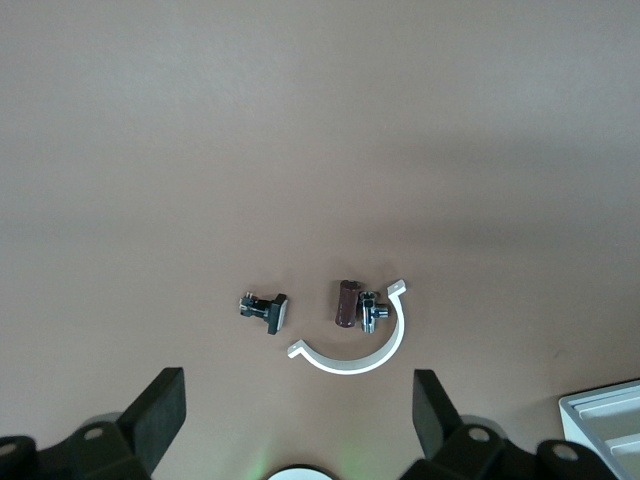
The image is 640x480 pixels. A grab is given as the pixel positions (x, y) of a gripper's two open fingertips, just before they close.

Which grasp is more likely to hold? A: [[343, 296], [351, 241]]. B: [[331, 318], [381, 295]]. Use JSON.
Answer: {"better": "B", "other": "finger_hits_object"}

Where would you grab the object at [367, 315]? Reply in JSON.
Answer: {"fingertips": [[348, 330], [368, 280]]}

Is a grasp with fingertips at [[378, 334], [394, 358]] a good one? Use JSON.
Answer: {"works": true}

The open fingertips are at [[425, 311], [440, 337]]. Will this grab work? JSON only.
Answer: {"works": false, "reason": "misses"}

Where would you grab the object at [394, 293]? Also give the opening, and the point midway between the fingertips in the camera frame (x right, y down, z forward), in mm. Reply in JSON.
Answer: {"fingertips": [[364, 343], [384, 369]], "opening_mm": 55, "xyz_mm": [77, 168, 581]}

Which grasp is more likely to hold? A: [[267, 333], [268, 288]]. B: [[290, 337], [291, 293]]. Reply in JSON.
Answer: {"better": "A", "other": "slips"}

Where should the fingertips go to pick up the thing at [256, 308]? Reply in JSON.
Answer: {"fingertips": [[264, 293], [264, 330]]}

